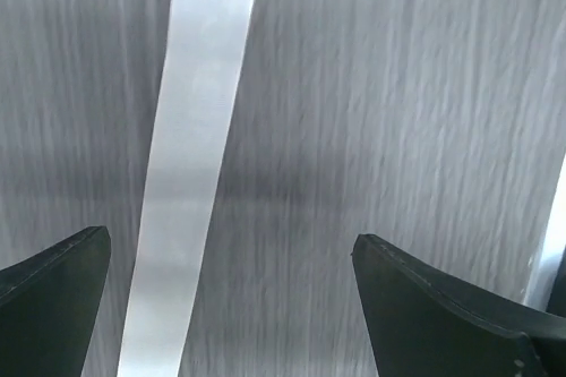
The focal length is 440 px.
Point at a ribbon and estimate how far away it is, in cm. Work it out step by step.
Position in the image: (195, 147)
Edges: (144, 186), (215, 199)
Size in the image = √((215 − 144)² + (199 − 186)²) = 72 px
Physical size ≈ 2.6 cm
Distance = focal length × physical size / size in the image = 440 × 2.6 / 72 = 15.9 cm
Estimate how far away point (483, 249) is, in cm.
16.9
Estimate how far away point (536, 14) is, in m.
0.142
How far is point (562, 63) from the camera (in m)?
0.147
